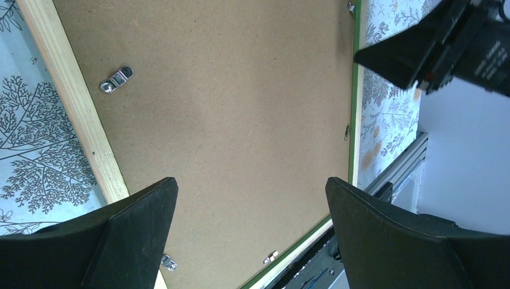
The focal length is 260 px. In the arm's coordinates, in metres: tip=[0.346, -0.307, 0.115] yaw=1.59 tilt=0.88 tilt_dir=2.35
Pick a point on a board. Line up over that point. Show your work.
Board: pixel (228, 102)
Spot straight below the gripper: (179, 143)
Offset right in the image ≈ 0.050 m
Offset up in the image ≈ 0.030 m
Image right, in the arm's axes = (cos(yaw), sin(yaw)) = (cos(1.59), sin(1.59)) = (-0.019, 1.000)
Image up, in the arm's axes = (-sin(yaw), cos(yaw)) = (-1.000, -0.019)
Move = offset right · image right + offset up · image up = 0.050 · (-0.019, 1.000) + 0.030 · (-1.000, -0.019) = (-0.031, 0.049) m
Goal = tip + move = (0.346, -0.307) + (-0.031, 0.049) = (0.315, -0.258) m
Length of the move = √((-0.031)² + 0.049²) = 0.058 m
Lined up before the move (within 0.02 m)? 0.058 ≥ 0.02, so no
